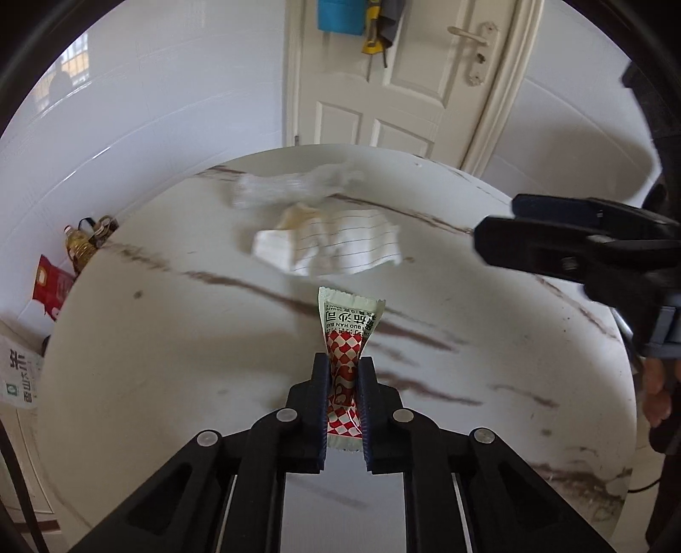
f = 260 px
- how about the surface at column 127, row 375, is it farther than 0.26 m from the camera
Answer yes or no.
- no
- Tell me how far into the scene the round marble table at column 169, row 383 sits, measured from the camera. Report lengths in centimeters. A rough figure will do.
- 12 cm
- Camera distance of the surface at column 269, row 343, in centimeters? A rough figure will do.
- 14 cm
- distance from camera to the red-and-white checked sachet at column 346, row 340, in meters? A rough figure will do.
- 0.12 m
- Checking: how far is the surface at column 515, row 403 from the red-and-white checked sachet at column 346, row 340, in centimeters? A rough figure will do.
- 12 cm
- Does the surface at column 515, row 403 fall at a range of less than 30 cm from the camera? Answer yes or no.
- yes
